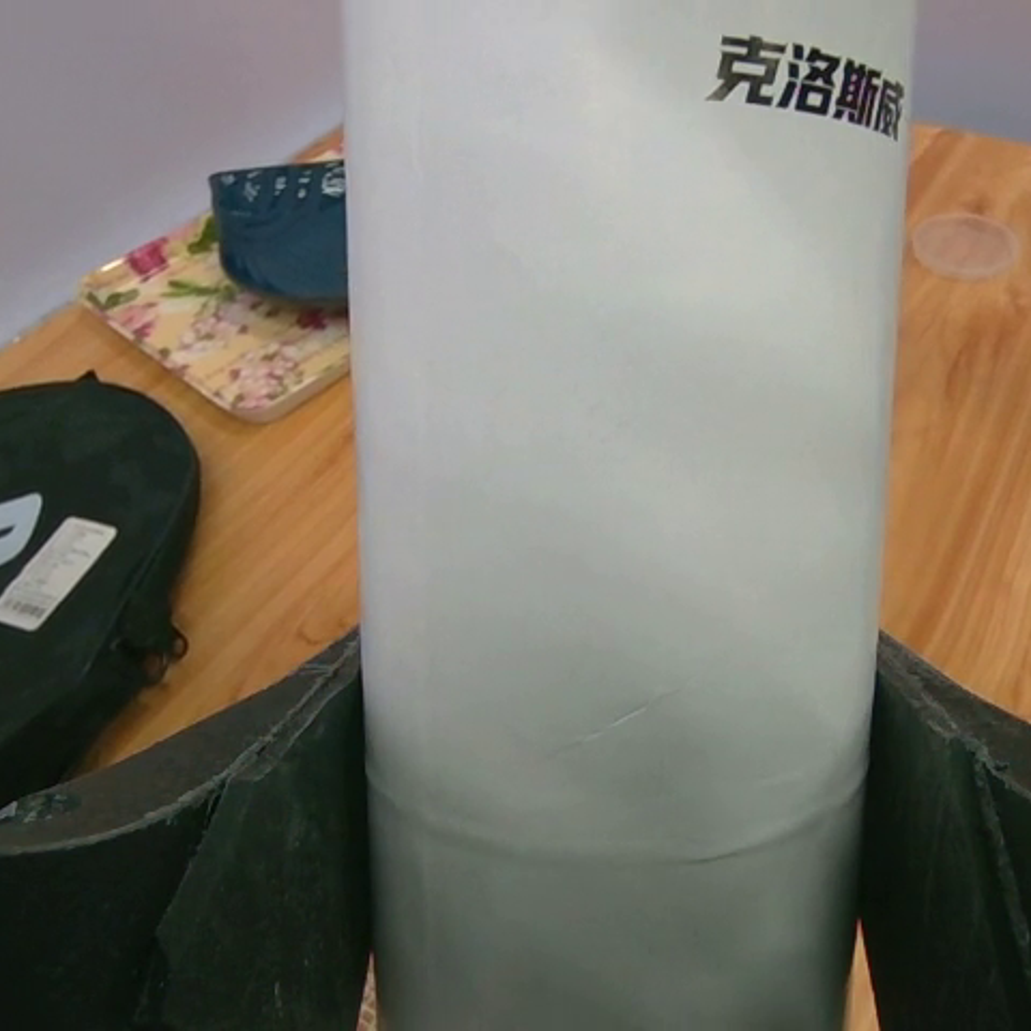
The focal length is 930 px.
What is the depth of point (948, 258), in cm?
59.5
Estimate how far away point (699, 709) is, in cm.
8.9
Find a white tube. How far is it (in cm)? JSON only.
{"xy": [630, 213], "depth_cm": 7.9}
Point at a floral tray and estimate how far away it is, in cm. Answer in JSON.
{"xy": [256, 349], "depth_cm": 56.5}
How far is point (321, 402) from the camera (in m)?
0.535
